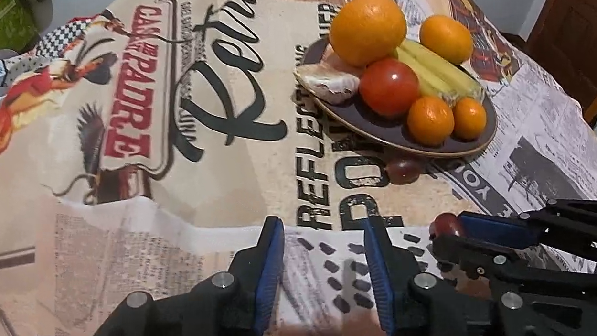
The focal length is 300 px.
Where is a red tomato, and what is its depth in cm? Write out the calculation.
Location: (387, 82)
Edges: (366, 69), (411, 104)
Size in pixels = √((411 − 366)² + (104 − 69)²) = 57 px
Actual size ≈ 4.4 cm
Distance = focal length × actual size / size in pixels = 300 × 4.4 / 57 = 23.2 cm
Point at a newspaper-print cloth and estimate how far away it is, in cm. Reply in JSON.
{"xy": [177, 105], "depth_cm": 21.8}
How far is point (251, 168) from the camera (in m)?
0.194
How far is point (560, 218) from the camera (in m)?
0.132
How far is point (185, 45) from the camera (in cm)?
27.6
